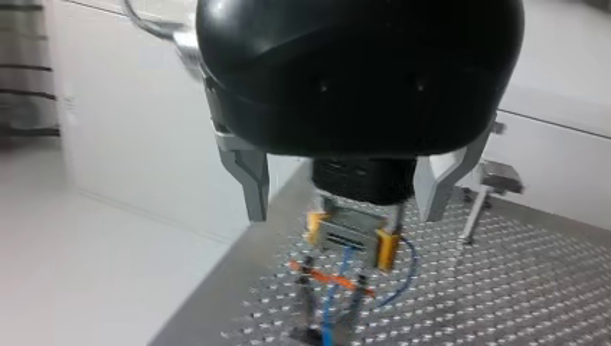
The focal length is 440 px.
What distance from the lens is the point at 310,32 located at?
7.3cm

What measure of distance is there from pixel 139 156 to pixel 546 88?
4.080 feet

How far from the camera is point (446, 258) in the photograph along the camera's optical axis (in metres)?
0.529

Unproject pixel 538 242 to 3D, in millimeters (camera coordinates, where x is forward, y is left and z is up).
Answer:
(600, -312, -82)

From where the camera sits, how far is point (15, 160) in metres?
1.805

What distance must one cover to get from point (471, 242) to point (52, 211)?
59.28 inches

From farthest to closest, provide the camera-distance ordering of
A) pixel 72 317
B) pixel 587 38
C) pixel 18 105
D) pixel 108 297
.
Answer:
pixel 18 105 > pixel 108 297 > pixel 72 317 > pixel 587 38

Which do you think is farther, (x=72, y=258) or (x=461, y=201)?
(x=72, y=258)

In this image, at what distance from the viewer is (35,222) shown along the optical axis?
150.0cm

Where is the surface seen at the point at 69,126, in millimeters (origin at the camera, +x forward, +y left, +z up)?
(1549, 841, 200)

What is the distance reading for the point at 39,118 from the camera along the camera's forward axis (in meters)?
1.866

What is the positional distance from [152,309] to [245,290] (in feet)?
3.196

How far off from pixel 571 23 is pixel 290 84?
1104 mm

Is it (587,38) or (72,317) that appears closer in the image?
(587,38)

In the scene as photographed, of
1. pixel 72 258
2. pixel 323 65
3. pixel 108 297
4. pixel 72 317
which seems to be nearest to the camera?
pixel 323 65

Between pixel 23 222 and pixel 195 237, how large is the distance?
0.567 metres

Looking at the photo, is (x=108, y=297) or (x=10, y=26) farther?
(x=10, y=26)

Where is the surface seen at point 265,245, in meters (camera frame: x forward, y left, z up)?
(0.487, 0.048, -0.070)

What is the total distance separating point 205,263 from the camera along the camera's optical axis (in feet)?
4.850

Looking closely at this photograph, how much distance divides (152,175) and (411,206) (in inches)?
45.02

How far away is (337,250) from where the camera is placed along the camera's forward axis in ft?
1.017

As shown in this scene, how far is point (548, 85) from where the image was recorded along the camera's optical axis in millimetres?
1024

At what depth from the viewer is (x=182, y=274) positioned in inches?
55.54
